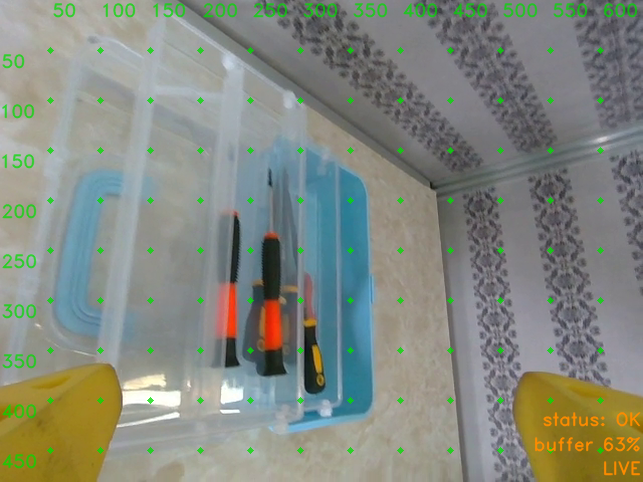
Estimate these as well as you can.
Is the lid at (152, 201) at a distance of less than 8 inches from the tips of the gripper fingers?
no
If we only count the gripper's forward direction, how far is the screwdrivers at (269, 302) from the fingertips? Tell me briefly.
About 5.8 inches, forward only.
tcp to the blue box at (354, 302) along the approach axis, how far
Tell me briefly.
11.9 inches in the pointing direction.
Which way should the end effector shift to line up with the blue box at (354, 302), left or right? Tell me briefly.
Going by the photo, right.
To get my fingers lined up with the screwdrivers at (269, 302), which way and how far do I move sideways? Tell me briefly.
About 1.2 inches left, I think.
